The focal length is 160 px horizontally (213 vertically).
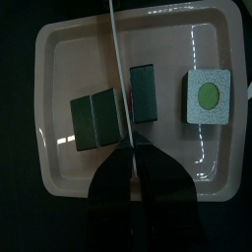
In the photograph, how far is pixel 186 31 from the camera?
159 mm

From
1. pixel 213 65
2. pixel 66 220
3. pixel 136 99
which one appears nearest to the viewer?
pixel 136 99

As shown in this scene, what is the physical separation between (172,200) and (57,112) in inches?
6.24

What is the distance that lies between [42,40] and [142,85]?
0.13 metres

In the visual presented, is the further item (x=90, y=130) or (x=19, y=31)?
(x=19, y=31)

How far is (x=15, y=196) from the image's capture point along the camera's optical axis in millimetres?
197

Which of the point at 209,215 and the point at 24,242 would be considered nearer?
the point at 209,215

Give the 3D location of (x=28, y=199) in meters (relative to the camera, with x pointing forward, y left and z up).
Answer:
(0.194, 0.124, -0.069)

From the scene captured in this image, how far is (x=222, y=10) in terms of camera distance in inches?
5.66

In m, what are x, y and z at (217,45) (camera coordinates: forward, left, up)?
(0.154, -0.092, 0.061)

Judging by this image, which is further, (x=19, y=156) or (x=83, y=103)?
(x=19, y=156)

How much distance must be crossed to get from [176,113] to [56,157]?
144 mm

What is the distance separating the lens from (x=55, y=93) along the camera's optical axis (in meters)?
0.18

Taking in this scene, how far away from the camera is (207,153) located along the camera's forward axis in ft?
0.52

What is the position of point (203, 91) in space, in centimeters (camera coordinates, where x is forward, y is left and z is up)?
(13.6, -6.9, 2.3)

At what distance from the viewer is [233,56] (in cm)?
14.3

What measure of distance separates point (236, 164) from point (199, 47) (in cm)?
9.4

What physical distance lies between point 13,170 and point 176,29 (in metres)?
0.23

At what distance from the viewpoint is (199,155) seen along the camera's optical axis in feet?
0.52

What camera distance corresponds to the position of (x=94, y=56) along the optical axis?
176 mm

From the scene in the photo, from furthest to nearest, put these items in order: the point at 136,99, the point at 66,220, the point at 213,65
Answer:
the point at 66,220
the point at 213,65
the point at 136,99

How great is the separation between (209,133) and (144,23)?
0.358ft

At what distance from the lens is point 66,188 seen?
179 mm
